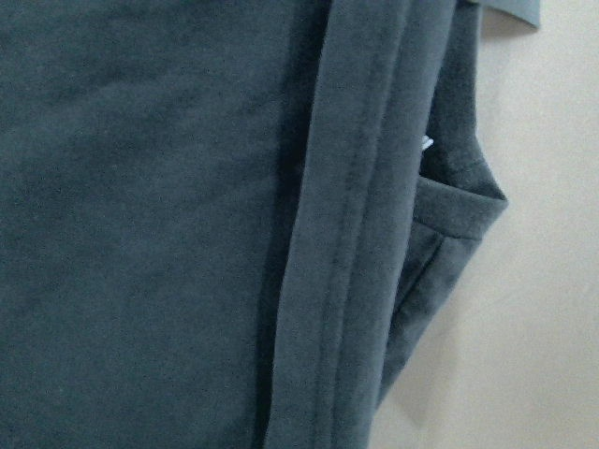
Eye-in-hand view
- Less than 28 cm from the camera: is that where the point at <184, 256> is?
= Yes.
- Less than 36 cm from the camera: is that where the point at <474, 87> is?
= Yes.
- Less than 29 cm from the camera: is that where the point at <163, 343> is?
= Yes.
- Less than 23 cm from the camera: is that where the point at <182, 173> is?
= Yes.
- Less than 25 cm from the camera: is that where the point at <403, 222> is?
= Yes.
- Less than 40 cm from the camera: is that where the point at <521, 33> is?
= Yes.
